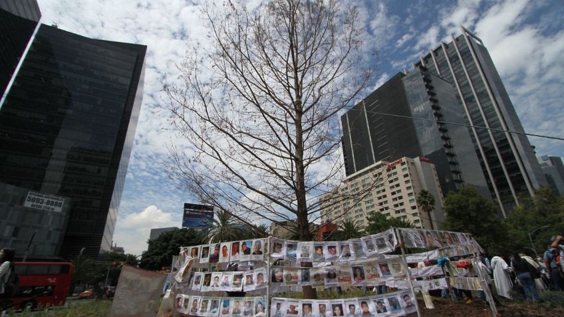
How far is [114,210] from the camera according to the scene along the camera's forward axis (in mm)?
79812

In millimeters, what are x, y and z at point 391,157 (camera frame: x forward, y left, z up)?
(6055, -2578, 16)

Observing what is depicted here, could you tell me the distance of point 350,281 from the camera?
498 cm

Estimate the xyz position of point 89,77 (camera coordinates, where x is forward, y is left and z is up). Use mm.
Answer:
(73000, 54709, 23055)

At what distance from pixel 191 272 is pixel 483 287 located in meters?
6.28

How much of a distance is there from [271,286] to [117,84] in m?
90.9

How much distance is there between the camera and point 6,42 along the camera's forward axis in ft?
195

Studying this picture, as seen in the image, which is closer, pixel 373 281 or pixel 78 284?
pixel 373 281

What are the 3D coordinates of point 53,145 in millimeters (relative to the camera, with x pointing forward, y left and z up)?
(62375, 55465, 3229)

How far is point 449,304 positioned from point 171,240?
42469 millimetres

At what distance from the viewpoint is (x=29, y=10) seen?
67.1m

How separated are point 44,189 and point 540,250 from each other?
326ft

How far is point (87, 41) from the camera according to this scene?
77.8 metres

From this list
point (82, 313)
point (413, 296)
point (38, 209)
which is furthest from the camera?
point (38, 209)

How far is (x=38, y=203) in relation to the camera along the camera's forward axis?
43.1 m

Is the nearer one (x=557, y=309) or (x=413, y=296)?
(x=413, y=296)

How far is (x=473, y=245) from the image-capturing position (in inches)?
252

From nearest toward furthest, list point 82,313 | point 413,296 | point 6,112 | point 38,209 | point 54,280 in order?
point 413,296
point 82,313
point 54,280
point 38,209
point 6,112

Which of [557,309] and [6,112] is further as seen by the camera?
[6,112]

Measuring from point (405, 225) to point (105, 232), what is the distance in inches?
2903

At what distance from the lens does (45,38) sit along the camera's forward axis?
7256 centimetres

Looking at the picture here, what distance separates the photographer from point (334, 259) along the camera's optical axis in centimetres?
507

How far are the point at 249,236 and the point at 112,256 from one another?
183 feet
